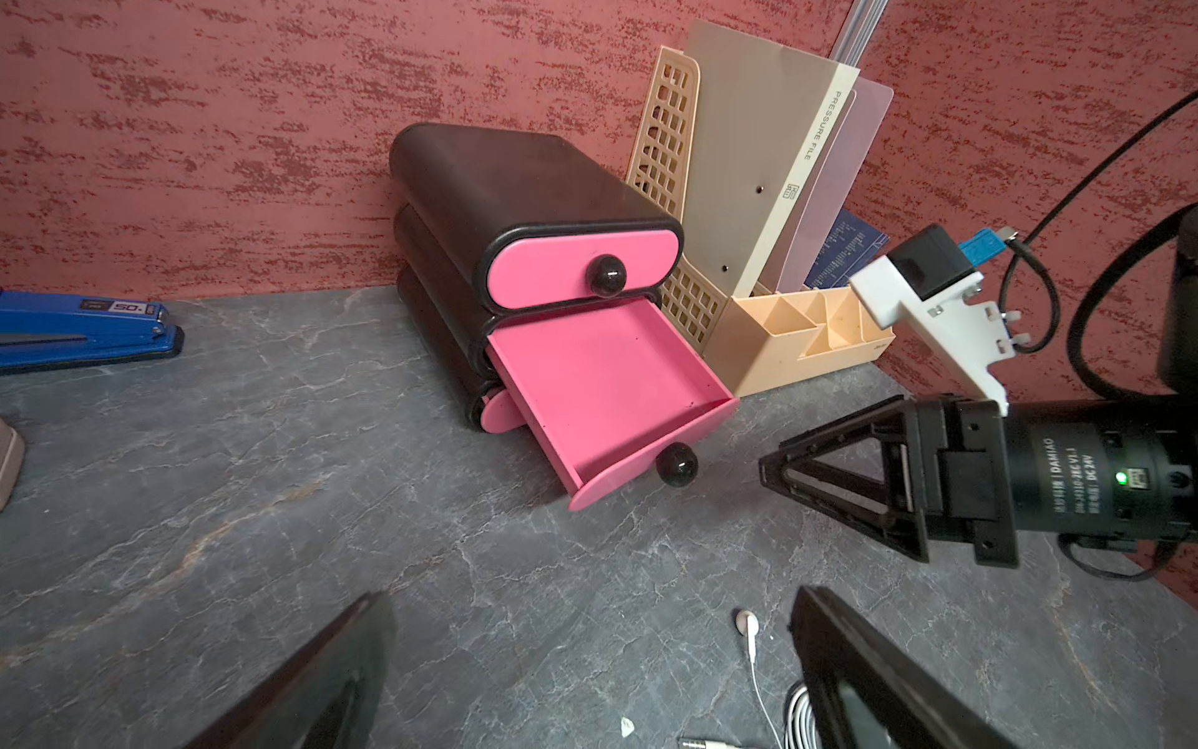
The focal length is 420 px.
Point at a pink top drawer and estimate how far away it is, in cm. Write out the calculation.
Pixel: (538, 269)
Edges: (578, 234), (587, 297)
Span in the image = √((587 − 578)² + (297 − 234)²) = 64 px
Real span ≈ 4.9 cm
Depth = focal length × real span / span in the image = 420 × 4.9 / 64 = 32.2 cm
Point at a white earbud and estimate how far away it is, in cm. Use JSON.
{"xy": [746, 620], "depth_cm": 30.6}
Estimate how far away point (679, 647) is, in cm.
28.8
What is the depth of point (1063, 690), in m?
0.33
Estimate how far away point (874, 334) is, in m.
0.62
